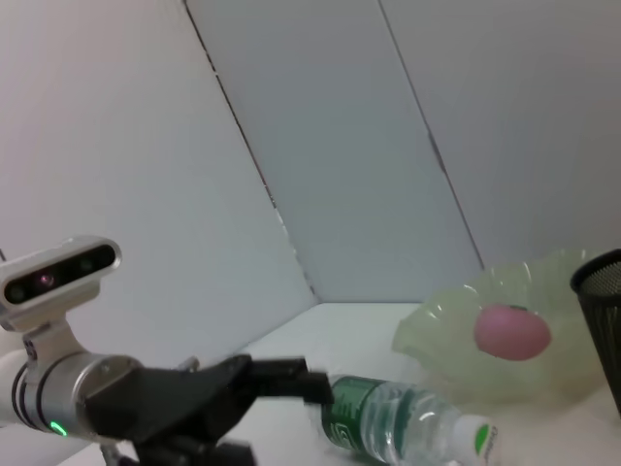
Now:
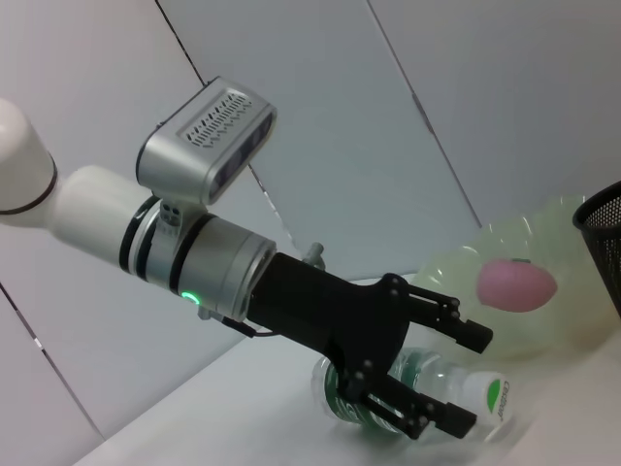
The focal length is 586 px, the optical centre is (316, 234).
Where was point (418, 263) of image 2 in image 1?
[421, 294]
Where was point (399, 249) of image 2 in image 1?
[401, 280]
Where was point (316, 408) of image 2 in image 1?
[312, 432]
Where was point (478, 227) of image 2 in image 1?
[480, 268]
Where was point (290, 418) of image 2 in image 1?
[284, 437]
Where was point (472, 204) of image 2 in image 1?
[476, 245]
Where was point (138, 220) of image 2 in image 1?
moved
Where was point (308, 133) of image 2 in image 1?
[323, 159]
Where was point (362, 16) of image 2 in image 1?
[387, 57]
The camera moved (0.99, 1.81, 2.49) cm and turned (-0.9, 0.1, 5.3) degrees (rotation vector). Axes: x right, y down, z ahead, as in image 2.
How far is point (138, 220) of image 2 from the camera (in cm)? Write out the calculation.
Match in image 1: it moved, so can't triangulate
Estimated depth ≈ 37.0 cm
